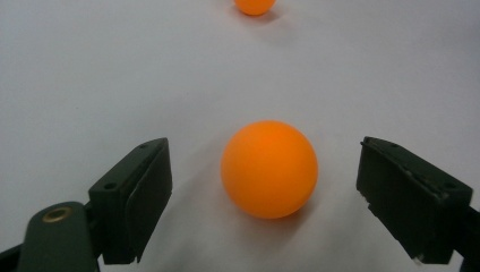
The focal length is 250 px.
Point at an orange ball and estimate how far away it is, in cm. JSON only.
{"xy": [268, 159], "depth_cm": 8.7}
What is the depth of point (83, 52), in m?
0.168
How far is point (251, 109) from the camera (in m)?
0.151
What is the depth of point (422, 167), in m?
0.070
